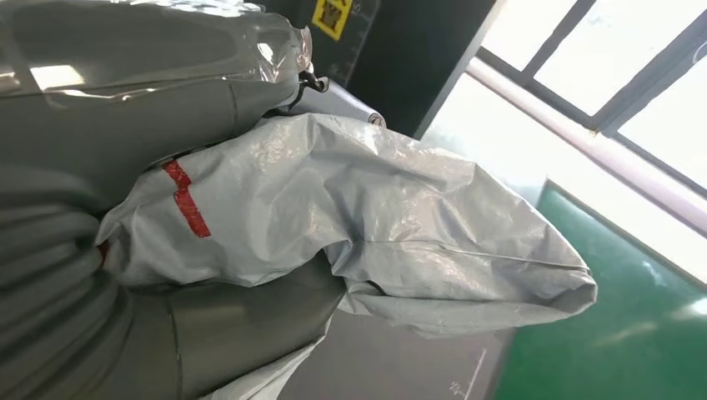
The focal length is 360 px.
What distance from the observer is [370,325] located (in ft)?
0.830
